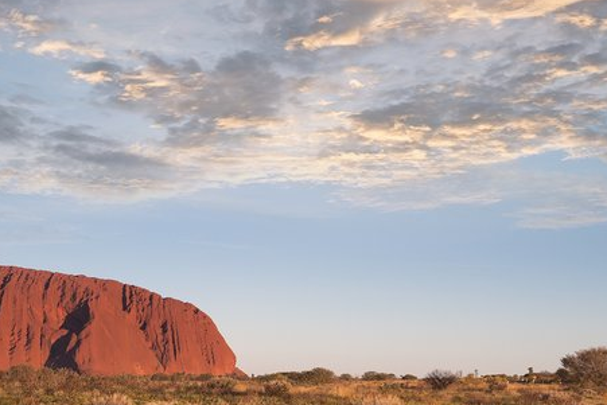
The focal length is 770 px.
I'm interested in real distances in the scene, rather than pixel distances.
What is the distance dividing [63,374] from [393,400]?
23698mm

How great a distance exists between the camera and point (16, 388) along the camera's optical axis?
26.8 m

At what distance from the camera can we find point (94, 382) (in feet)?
110

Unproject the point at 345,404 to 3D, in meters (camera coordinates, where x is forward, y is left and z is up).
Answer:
(22.73, -1.24, -6.12)

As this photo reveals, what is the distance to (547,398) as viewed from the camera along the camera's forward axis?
27.3m

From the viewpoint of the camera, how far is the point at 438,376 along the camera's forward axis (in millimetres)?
35974

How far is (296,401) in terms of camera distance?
24139 mm

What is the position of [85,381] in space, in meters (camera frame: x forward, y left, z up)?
(33.27, 9.86, -8.11)

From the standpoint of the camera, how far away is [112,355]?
2929 inches

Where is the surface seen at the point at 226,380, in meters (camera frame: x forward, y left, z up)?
(35.97, 3.70, -8.59)

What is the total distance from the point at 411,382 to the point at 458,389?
26.7ft

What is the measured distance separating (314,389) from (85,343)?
1981 inches

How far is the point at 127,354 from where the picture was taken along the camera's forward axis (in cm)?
7607

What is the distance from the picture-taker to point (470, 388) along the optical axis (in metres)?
33.5

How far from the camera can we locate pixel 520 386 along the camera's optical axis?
35609 mm
